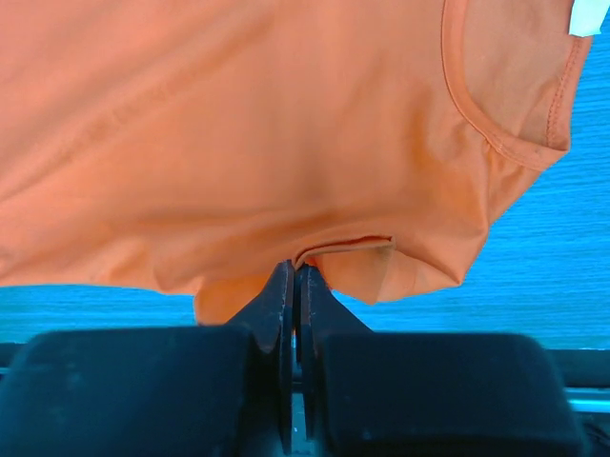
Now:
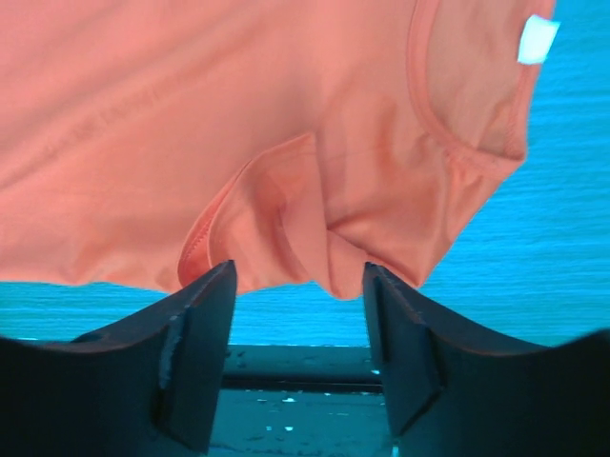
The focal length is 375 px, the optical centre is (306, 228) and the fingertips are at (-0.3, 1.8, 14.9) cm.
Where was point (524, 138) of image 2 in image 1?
[569, 123]
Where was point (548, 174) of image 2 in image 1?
[594, 165]
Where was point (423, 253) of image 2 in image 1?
[461, 250]
